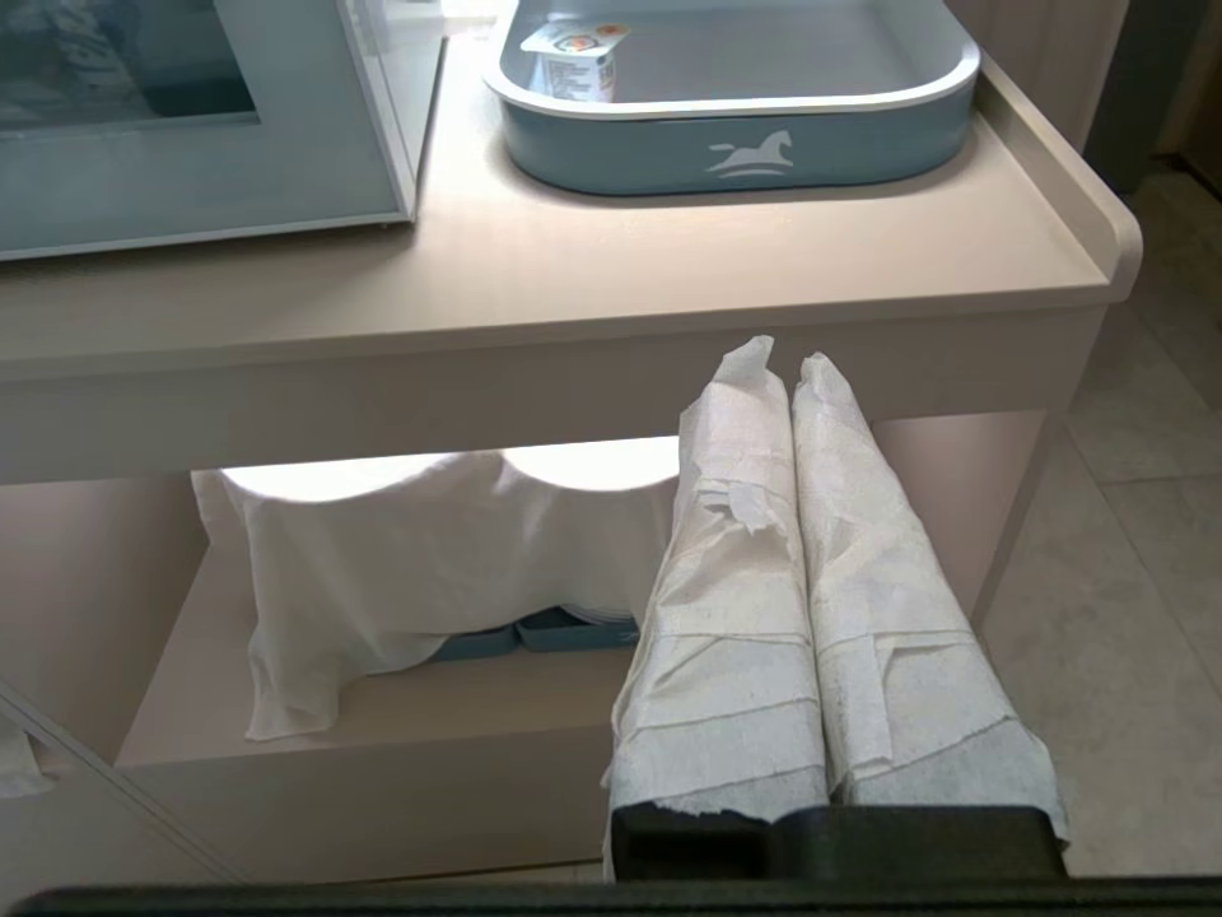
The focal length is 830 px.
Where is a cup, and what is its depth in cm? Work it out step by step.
Location: (578, 56)
Edge pixels: (523, 53), (614, 65)
Span in pixels = √((614 − 523)² + (65 − 53)²) = 92 px
Physical span ≈ 6.3 cm
Distance from the camera = focal length × physical span ÷ span in pixels = 830 × 6.3 ÷ 92 = 56.8 cm
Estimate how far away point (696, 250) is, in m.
0.509
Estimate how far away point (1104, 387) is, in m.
1.705
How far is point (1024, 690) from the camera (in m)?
1.276
